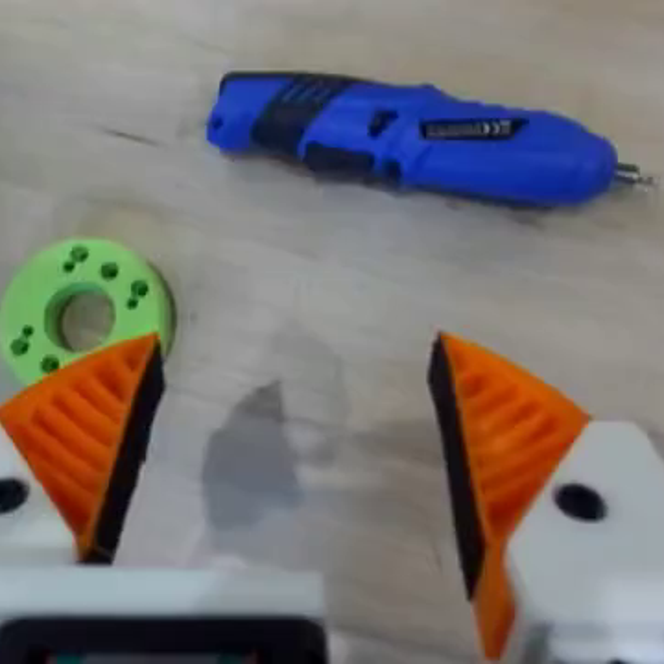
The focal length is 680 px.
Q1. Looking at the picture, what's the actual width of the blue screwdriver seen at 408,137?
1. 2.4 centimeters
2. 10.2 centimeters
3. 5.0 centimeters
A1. 3

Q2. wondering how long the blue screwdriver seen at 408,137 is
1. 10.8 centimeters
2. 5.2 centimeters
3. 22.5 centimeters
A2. 3

